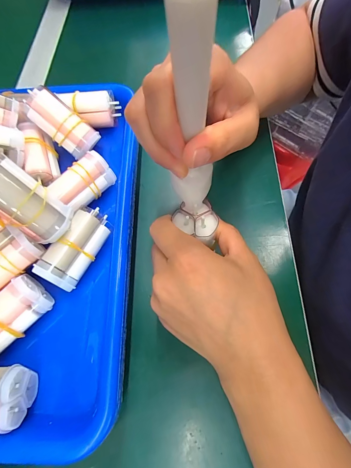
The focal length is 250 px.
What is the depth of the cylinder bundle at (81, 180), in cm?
22.9
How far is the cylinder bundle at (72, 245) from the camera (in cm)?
20.6
